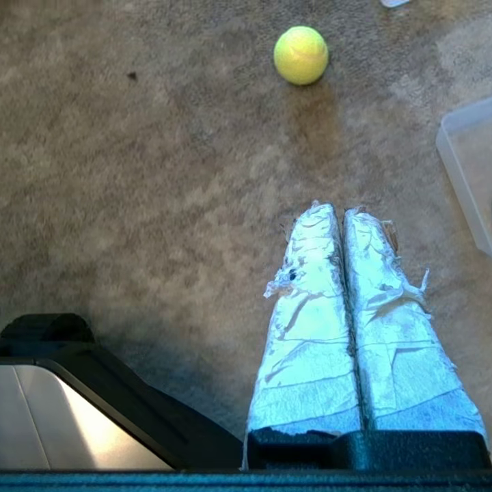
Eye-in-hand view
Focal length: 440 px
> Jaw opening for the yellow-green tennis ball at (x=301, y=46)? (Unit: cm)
roughly 6.5 centimetres
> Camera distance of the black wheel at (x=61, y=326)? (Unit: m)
roughly 0.514 metres
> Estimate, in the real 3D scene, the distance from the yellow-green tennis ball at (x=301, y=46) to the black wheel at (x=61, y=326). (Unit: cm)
roughly 43.0 centimetres
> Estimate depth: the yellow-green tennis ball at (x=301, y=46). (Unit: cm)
roughly 50.6 centimetres
